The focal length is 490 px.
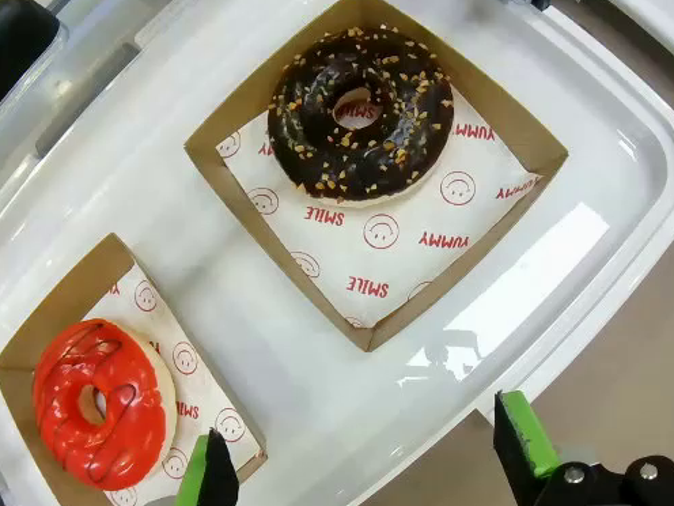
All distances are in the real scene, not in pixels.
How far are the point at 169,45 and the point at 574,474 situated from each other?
29.9 centimetres

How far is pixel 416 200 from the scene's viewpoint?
0.788 feet

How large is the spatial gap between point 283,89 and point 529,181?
130mm

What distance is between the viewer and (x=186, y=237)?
264 millimetres

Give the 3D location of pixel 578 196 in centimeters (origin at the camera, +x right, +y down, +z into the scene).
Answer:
(12.1, -2.8, 22.7)

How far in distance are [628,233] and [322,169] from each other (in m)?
0.155

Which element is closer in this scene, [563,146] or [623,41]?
[563,146]

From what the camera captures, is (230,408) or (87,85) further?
(87,85)

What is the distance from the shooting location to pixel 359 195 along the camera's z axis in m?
0.223

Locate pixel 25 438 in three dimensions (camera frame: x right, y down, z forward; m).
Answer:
(-0.182, 0.109, 0.234)

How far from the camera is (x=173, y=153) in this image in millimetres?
273

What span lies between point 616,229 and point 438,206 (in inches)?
3.65

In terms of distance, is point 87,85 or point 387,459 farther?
point 87,85

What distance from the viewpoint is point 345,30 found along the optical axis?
24.0 cm

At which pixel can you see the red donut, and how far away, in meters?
(101,403), 0.239 meters

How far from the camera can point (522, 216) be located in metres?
0.225

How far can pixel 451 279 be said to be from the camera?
0.737 feet

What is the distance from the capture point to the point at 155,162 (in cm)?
27.4
